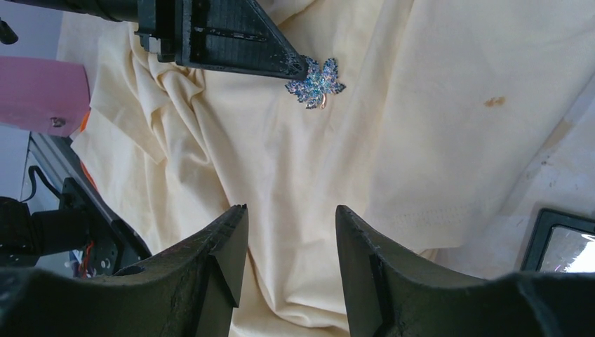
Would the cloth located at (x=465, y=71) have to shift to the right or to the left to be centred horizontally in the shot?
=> left
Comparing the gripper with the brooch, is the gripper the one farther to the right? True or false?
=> false
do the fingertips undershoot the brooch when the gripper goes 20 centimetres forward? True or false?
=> false
